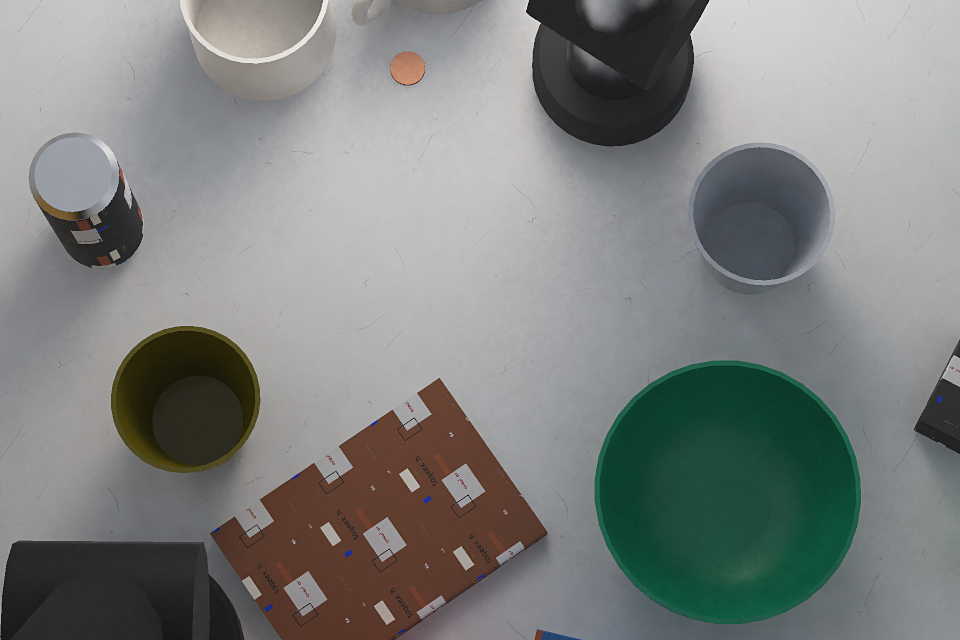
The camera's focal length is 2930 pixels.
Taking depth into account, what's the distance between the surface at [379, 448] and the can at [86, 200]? approx. 0.24 m
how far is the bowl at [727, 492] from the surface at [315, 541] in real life approx. 0.25 m
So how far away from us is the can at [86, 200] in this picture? approx. 1.71 m
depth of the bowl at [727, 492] approx. 1.80 m
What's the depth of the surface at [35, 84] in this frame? approx. 1.86 m
